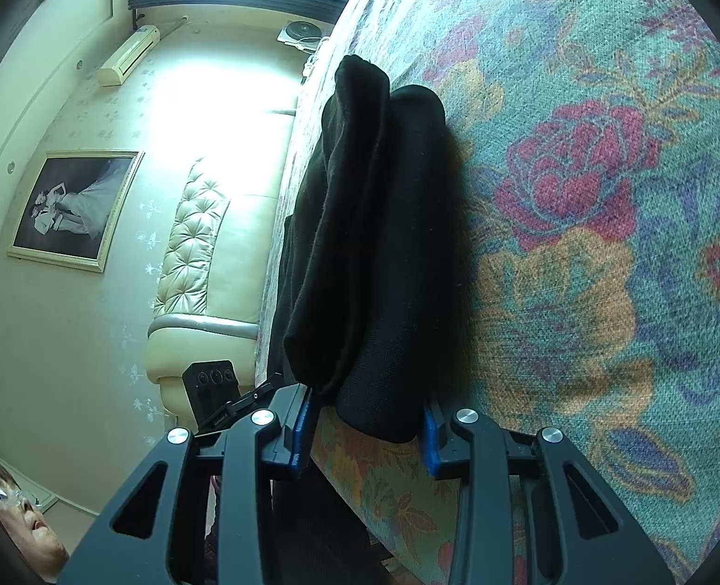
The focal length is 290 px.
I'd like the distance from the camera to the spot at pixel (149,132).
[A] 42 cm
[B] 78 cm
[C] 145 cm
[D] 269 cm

[C]

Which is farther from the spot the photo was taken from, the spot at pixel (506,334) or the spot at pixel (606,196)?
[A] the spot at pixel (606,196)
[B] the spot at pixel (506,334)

[B]

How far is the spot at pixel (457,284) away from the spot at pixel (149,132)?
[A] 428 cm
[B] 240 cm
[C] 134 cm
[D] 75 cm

[B]

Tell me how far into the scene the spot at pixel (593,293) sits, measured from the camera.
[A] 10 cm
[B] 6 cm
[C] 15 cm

[B]

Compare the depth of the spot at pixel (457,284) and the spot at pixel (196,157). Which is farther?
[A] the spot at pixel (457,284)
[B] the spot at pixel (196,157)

[B]

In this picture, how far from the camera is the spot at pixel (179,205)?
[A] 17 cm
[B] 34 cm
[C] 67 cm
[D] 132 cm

[D]

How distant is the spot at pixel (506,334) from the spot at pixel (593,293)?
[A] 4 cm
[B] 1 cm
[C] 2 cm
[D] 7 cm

[A]

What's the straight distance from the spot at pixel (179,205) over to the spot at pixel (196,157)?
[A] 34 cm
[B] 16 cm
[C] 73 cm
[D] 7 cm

[A]

